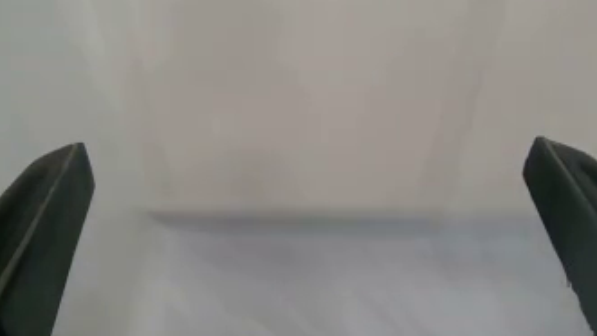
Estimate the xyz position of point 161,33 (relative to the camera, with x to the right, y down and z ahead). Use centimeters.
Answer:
(-15.2, -14.8, 64.5)

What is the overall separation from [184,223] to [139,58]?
1.280ft

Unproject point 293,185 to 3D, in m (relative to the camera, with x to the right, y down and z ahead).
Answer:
(-0.010, 0.023, 0.837)

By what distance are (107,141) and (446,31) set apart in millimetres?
407

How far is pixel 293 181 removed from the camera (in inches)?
32.70

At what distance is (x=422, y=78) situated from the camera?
703mm

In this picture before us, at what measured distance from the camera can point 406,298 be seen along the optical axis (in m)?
0.93

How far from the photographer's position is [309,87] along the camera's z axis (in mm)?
706

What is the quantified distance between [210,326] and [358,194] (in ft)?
0.97

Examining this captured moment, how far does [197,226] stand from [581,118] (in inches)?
23.55

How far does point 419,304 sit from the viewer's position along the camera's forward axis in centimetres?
92.2

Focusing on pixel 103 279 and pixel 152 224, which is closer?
pixel 103 279

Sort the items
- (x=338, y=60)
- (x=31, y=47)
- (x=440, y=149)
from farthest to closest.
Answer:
(x=440, y=149), (x=338, y=60), (x=31, y=47)

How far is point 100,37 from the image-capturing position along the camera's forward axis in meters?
0.64

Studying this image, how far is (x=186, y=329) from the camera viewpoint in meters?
0.87

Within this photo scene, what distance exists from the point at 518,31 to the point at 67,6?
18.72 inches

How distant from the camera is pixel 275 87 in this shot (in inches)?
27.72

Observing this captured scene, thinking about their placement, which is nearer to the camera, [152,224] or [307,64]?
[307,64]

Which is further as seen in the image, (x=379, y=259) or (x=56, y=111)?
(x=379, y=259)

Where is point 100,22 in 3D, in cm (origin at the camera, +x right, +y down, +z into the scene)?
(-21.6, -15.8, 63.0)

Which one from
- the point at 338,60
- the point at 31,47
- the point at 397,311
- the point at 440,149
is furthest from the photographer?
the point at 397,311

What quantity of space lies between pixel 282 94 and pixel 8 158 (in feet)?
1.09

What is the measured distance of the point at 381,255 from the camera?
3.206 ft
